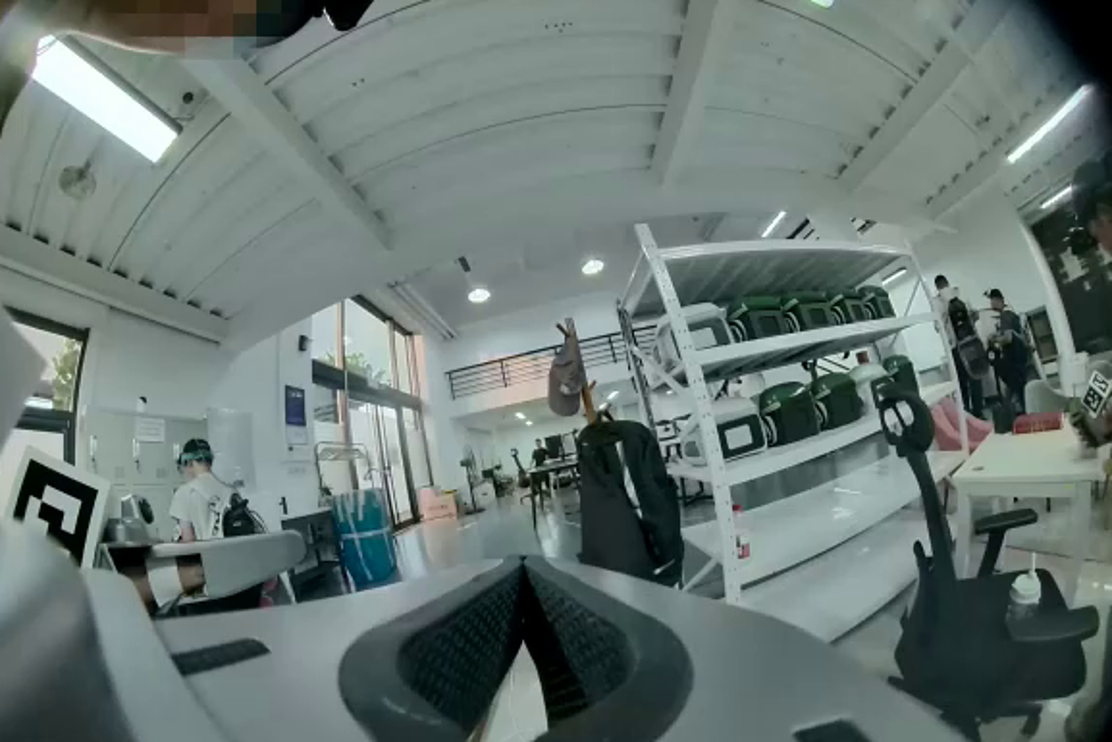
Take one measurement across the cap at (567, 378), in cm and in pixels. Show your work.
True size ~ 28.3 cm
Edge pixels: (564, 415), (571, 338)
Size in the image = sqrt((571 - 564)**2 + (415 - 338)**2) = 77 px
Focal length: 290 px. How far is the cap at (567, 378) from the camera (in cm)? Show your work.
Distance = focal length * true size / size in the image = 290 * 28.3 / 77 = 106.6 cm
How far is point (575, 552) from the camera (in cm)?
254.0
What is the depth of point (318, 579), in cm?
245.2
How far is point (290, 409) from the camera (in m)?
2.76
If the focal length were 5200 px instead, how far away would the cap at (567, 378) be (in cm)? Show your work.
Distance = focal length * true size / size in the image = 5200 * 28.3 / 77 = 1911.2 cm
